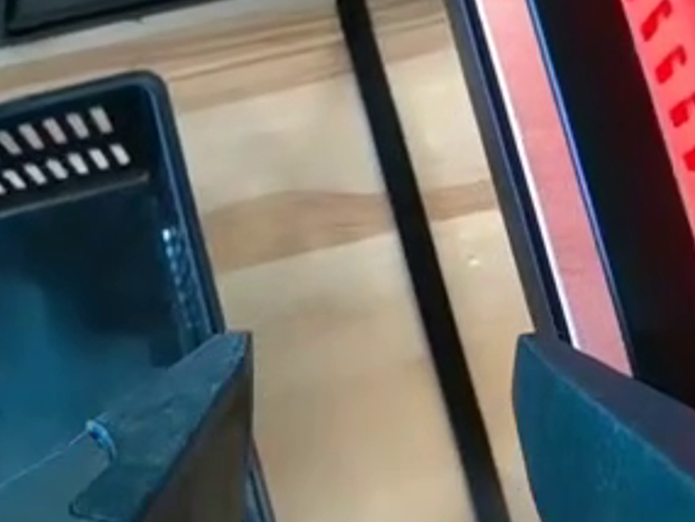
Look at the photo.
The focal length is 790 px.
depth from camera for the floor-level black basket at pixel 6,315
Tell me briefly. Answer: Looking through the camera, the floor-level black basket at pixel 6,315 is about 10.2 in away.
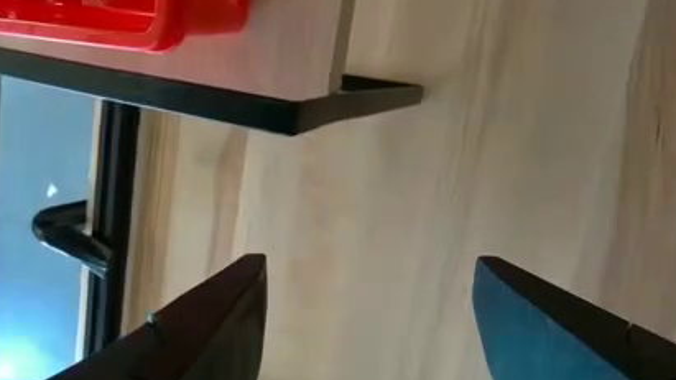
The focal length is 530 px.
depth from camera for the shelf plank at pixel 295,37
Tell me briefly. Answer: Looking through the camera, the shelf plank at pixel 295,37 is about 7.6 in away.
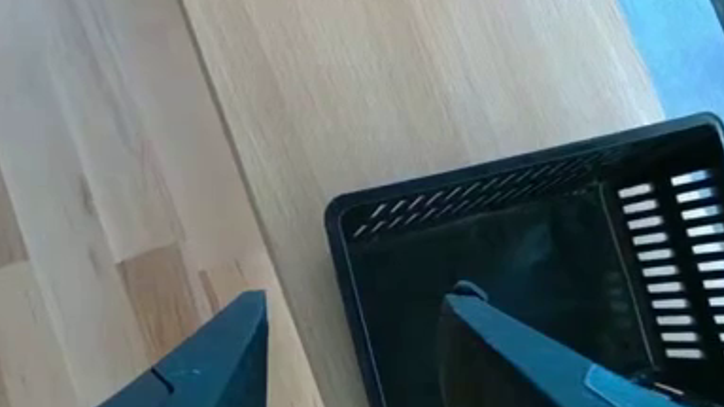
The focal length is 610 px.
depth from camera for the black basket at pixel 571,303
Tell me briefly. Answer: Looking through the camera, the black basket at pixel 571,303 is about 11.0 in away.
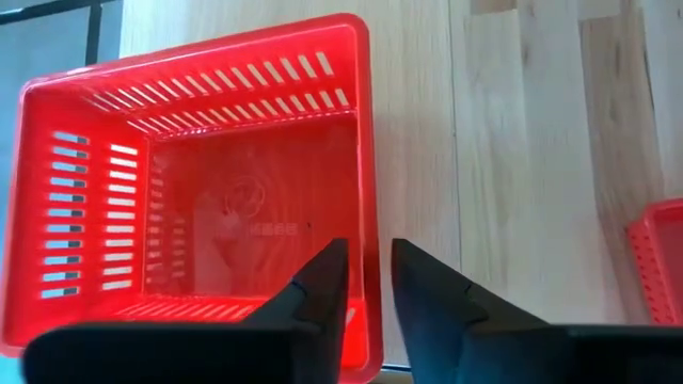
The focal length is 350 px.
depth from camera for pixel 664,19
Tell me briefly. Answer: Looking through the camera, pixel 664,19 is about 10.4 in away.
